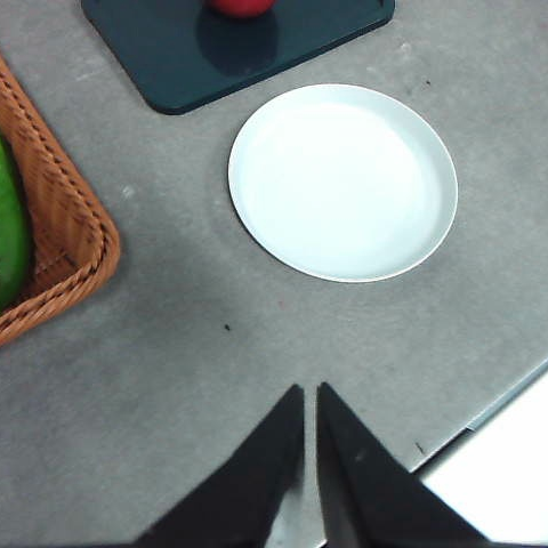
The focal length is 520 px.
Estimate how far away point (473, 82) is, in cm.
49.7
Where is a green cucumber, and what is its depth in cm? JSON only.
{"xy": [0, 211], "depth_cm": 35.1}
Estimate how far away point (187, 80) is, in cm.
45.1
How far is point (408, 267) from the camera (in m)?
0.398
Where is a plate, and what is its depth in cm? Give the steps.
Location: (341, 180)
Endpoints: (228, 183), (457, 183)
Apparent size = 457 - 228 = 229 px
Actual size ≈ 18.7 cm
Depth = focal length * actual size / apparent size = 520 * 18.7 / 229 = 42.5 cm
